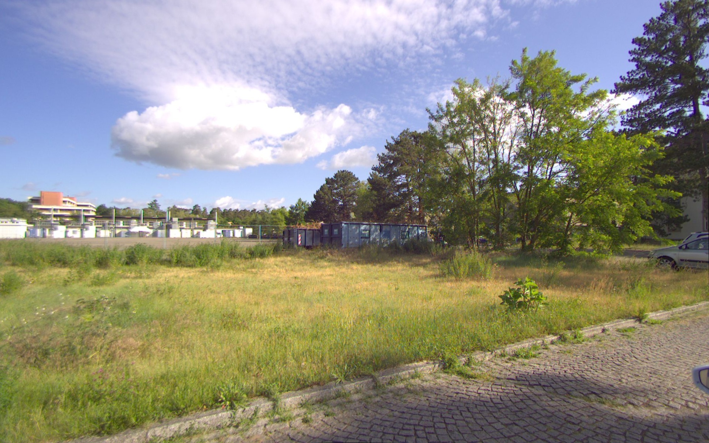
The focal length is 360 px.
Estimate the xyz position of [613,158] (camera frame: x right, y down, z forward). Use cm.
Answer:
(1001, -244, 1417)

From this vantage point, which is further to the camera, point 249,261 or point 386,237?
point 386,237

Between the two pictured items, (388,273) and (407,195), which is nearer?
(388,273)

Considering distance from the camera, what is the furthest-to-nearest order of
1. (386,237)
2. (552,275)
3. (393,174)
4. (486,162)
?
(393,174)
(386,237)
(486,162)
(552,275)

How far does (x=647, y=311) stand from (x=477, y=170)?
548 inches

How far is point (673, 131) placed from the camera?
26756mm

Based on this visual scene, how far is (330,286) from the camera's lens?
948cm

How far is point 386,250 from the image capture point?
1926 cm

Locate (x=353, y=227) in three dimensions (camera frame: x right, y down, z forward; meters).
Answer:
(-0.23, 0.21, 20.75)

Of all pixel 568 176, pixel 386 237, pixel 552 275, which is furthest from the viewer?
pixel 386 237

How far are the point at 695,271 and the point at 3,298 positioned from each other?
17.9 metres

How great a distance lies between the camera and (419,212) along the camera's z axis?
6615 centimetres

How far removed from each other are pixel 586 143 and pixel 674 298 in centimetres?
1290

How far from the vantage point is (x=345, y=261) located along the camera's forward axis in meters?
14.9

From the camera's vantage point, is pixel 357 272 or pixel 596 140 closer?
pixel 357 272

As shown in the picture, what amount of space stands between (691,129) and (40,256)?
43.2m

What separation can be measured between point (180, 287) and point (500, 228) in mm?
16736

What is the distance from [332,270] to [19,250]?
1104 centimetres

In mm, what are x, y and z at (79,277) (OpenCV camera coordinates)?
(-7917, 1473, 10366)

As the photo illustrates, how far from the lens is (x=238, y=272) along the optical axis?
12.2 meters

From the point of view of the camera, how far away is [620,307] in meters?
7.04

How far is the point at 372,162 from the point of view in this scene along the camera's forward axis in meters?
62.1

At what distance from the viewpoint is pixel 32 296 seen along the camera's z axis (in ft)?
23.6
